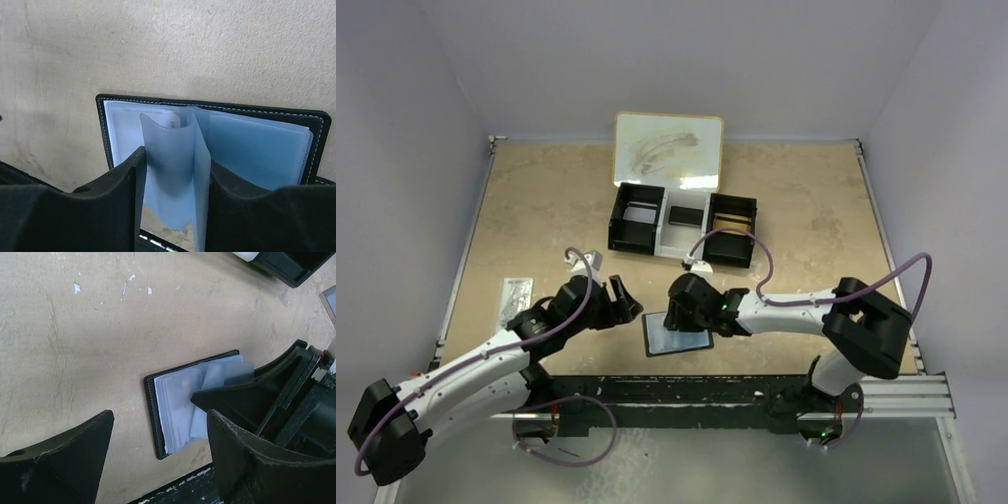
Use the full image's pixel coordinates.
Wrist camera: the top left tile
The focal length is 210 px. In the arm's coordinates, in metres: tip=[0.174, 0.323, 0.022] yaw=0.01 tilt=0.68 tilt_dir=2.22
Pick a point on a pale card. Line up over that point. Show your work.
Pale card: at (160, 117)
Where the gripper would land: (170, 150)
Gap right in the picture ≈ -0.009 m
Gap up in the picture ≈ 0.023 m
Picture right, in the arm's axes = (cos(yaw), sin(yaw)) = (cos(0.01), sin(0.01)) = (1.000, 0.010)
Picture up, in the arm's axes = (-sin(yaw), cos(yaw)) = (-0.010, 1.000)
Move = gap right * picture right + gap up * picture up = -0.009 * (1.000, 0.010) + 0.023 * (-0.010, 1.000) = (-0.009, 0.023) m
Target = tip + move = (0.174, 0.323) + (-0.009, 0.023) = (0.165, 0.346) m
Distance to move = sqrt((-0.009)^2 + 0.023^2) = 0.025 m
Already lined up (within 0.02 m)? 0.025 >= 0.02, so no
